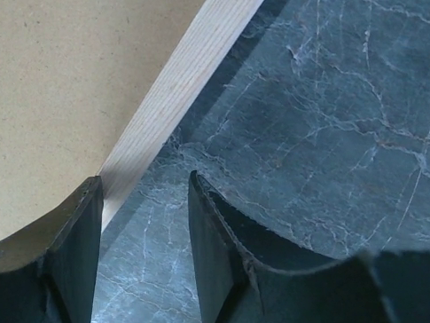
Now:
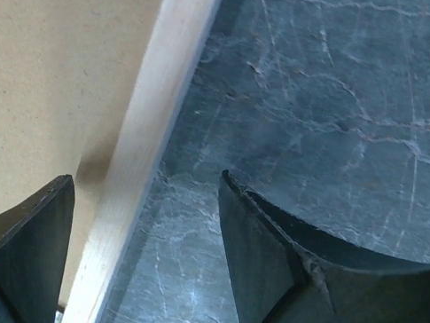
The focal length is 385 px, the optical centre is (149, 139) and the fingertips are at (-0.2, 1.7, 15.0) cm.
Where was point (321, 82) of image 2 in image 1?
[352, 81]
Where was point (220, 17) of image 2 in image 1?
out of view
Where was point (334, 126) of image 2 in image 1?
[353, 126]
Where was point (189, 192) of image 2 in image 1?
[197, 162]
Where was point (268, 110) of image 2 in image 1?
[295, 97]
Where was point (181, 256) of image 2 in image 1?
[173, 224]
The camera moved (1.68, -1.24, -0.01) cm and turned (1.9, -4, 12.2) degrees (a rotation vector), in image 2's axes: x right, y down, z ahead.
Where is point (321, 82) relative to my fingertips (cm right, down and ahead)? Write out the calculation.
Match in image 1: (352, 81)
Lens distortion: small
Without the rotation = (352, 81) rotated by (-1.9, 4, -12.2) degrees = (370, 46)
Disparity in x = 370 - 321 = 49 px
Pixels from centre = 370 - 149 = 221 px
Depth = (focal length · move right - pixels from centre · move ahead) / disparity = (385 · 1.68 - 221 · (-0.01)) / 49 = (646.8 - (-2.21)) / 49 = 649.01 / 49 = 13.2 cm
Right of the camera = (x - centre x) · depth / focal length = (321 - 149) · 13.2 / 385 = 5.9 cm
Down from the camera = (y - centre y) · depth / focal length = (82 - 139) · 13.2 / 385 = -2.0 cm
Offset = (right, down, depth) - fingertips = (5.9, -2.0, 13.2) - (-0.2, 1.7, 15.0) = (6.1, -3.7, -1.8) cm
Between the fingers? no
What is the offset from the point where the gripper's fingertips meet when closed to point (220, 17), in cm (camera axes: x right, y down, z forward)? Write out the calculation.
Match in image 1: out of view, so can't triangulate
Depth ≈ 13.2 cm
Right of the camera = (x - centre x) · depth / focal length = (220 - 149) · 13.2 / 385 = 2.4 cm
Down from the camera = (y - centre y) · depth / focal length = (17 - 139) · 13.2 / 385 = -4.2 cm
Offset = (right, down, depth) - fingertips = (2.4, -4.2, 13.2) - (-0.2, 1.7, 15.0) = (2.6, -5.9, -1.8) cm
Between the fingers? no
